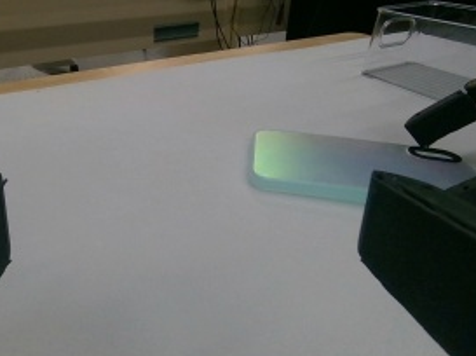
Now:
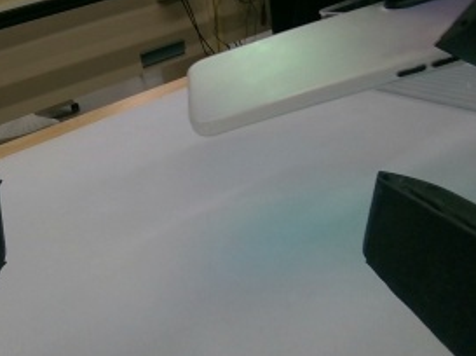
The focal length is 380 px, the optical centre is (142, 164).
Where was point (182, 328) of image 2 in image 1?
[248, 260]
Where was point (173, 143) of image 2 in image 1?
[219, 106]
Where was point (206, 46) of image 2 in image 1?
[220, 33]
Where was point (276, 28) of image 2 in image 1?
[291, 32]
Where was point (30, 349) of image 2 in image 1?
[97, 258]
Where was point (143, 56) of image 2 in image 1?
[157, 30]
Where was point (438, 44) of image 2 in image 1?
moved
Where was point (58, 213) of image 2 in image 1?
[108, 147]
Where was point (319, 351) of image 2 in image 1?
[380, 295]
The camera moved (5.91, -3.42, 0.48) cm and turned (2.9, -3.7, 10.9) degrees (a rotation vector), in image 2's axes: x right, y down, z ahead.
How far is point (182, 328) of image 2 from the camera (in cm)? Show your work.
Same point in image 1: (248, 260)
Lens distortion: small
Corrected for the turn = (248, 260) rotated by (-2.9, 3.7, -10.9) degrees = (295, 258)
Shift in x = 295 - 182 = 113 px
Pixels from centre = 295 - 142 = 153 px
Depth = (focal length · move right - pixels from centre · move ahead) / shift = (380 · 5.91 - 153 · 0.48) / 113 = (2245.8 - 73.44) / 113 = 2172.36 / 113 = 19.2 cm
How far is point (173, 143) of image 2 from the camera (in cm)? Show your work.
Same point in image 1: (219, 106)
Lens distortion: small
Corrected for the turn = (219, 106) rotated by (-2.9, 3.7, -10.9) degrees = (233, 109)
Shift in x = 233 - 173 = 60 px
Pixels from centre = 233 - 142 = 91 px
Depth = (focal length · move right - pixels from centre · move ahead) / shift = (380 · 5.91 - 91 · 0.48) / 60 = (2245.8 - 43.68) / 60 = 2202.12 / 60 = 36.7 cm
